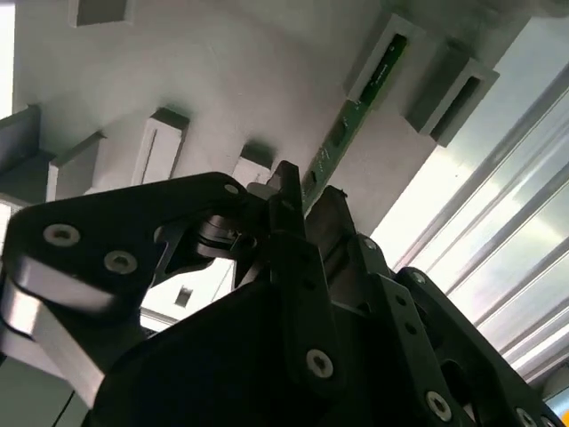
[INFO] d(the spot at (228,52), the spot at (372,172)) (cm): 9.4
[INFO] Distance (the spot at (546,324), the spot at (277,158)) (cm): 23.3
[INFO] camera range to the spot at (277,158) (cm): 18.6
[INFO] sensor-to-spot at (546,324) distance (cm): 25.3
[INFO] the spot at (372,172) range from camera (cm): 18.9
